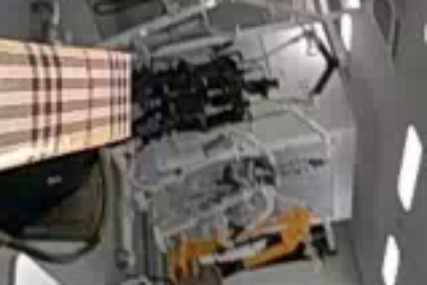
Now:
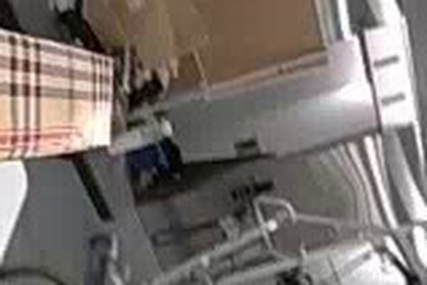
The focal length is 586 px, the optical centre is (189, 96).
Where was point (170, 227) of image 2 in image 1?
out of view
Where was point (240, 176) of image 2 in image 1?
out of view
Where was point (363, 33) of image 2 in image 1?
out of view
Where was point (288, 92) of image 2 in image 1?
out of view
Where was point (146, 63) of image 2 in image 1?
out of view
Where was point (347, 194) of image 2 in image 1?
out of view
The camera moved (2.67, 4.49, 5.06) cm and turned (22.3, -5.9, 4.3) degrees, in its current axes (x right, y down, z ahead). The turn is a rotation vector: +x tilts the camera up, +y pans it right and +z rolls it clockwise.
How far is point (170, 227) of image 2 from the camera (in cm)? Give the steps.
Same point in image 1: out of view, so can't triangulate
Estimated depth ≈ 481.2 cm
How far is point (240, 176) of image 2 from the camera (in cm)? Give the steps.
Same point in image 1: out of view, so can't triangulate
Estimated depth ≈ 478.0 cm
